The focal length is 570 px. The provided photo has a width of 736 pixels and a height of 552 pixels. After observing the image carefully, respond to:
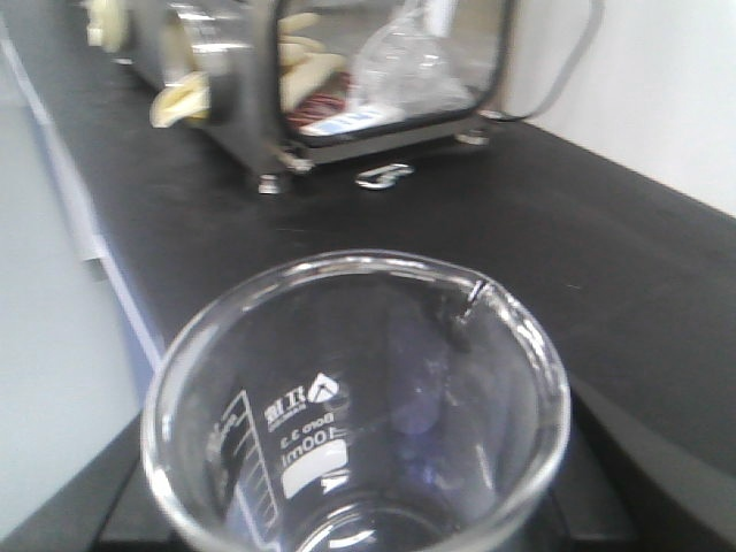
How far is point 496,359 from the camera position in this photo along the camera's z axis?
10.7 cm

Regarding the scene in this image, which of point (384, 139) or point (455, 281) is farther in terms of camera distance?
point (384, 139)

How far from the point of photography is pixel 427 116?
875 mm

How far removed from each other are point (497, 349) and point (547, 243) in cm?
62.3

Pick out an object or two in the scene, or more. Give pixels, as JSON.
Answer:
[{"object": "beaker", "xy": [358, 404]}]

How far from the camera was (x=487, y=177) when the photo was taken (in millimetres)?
846

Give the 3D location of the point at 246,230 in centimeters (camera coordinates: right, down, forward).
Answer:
(-14.6, -3.4, 68.5)

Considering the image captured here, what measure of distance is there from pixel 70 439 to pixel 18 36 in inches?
36.88

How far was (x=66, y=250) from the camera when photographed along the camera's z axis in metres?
1.92

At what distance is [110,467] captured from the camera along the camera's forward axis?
3.35 inches

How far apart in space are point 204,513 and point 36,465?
55.61 inches

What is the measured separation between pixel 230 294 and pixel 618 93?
94.8 cm

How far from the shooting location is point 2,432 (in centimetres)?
130.3

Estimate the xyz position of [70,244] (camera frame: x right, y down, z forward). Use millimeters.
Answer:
(-1010, -48, 1948)

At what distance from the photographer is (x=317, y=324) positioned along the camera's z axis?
4.40 inches

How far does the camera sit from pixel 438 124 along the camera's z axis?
883 mm

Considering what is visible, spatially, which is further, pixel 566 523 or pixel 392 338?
pixel 392 338

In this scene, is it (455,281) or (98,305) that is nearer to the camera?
(455,281)
